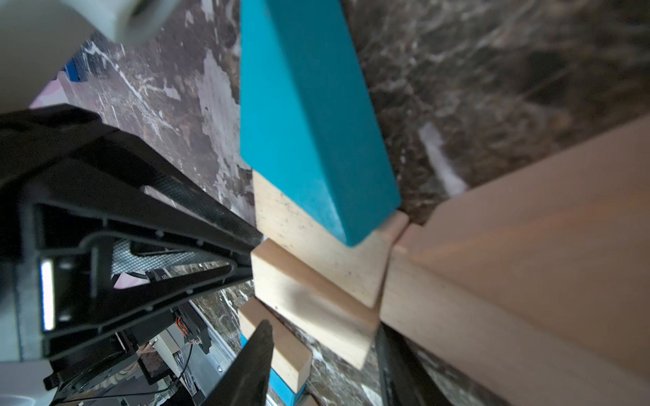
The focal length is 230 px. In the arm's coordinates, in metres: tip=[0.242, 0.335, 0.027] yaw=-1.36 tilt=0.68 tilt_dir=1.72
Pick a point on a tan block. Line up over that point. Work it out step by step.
Tan block: pixel (316, 301)
Going straight down, the gripper lands at: (324, 333)
Error right in the picture ≈ -0.003 m
Error up in the picture ≈ 0.017 m
Picture right, in the arm's axes = (cos(yaw), sin(yaw)) = (cos(-1.36), sin(-1.36)) = (0.209, -0.978)
Picture up, in the arm's axes = (-sin(yaw), cos(yaw)) = (0.978, 0.209)
Move = error right * picture right + error up * picture up = -0.003 * (0.209, -0.978) + 0.017 * (0.978, 0.209) = (0.016, 0.006) m
Goal = tip + move = (0.242, 0.335) + (0.016, 0.006) = (0.258, 0.341) m
Distance to move = sqrt(0.016^2 + 0.006^2) = 0.017 m
Lined up before moving (within 0.02 m)? 0.017 < 0.02, so yes
